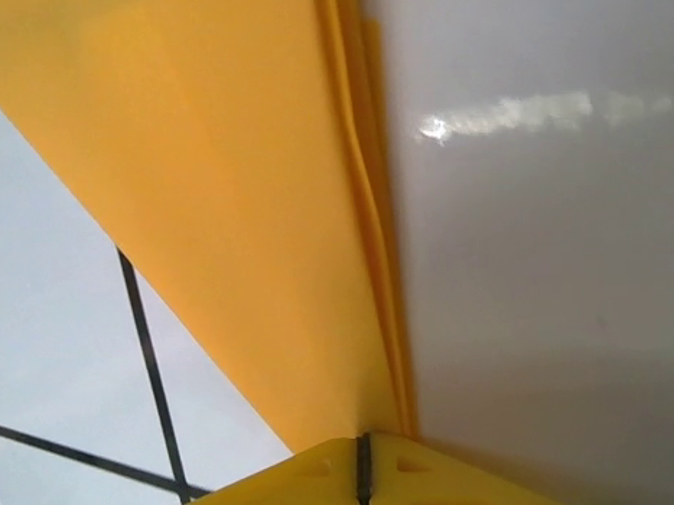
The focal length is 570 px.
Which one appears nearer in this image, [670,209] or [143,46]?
[670,209]

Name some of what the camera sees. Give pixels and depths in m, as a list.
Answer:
- layered paper (181, 124): 0.095 m

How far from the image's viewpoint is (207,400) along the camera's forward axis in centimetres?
11.4

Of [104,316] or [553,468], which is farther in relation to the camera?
[104,316]

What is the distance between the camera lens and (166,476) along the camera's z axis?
130 millimetres

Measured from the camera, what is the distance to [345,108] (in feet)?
0.253

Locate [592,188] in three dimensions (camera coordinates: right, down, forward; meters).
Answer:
(0.030, -0.007, 0.066)

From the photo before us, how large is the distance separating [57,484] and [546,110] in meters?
0.163

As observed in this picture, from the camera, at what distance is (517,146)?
6.9 centimetres

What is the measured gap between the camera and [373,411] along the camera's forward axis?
0.293 feet

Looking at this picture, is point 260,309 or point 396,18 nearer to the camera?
point 396,18

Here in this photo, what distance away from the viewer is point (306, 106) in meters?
0.079

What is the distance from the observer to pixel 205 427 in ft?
0.384

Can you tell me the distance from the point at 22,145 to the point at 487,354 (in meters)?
0.107

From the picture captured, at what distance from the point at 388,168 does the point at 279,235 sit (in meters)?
0.021

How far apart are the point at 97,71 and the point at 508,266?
7.9cm

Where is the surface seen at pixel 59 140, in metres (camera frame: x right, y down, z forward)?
(-0.055, -0.022, 0.115)

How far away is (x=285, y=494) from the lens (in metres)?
0.071
